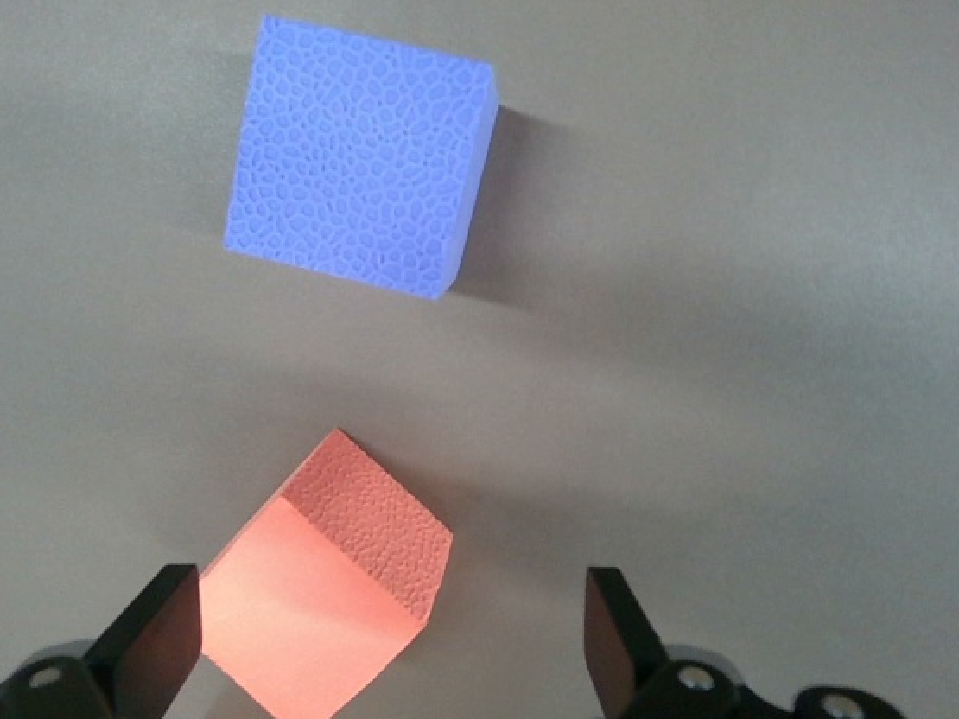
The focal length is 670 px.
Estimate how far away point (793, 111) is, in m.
0.209
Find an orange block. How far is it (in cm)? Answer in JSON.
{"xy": [329, 595], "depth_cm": 19.6}
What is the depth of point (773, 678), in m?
0.249
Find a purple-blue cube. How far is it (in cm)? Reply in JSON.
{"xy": [362, 158], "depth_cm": 16.9}
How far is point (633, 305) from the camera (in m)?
0.227
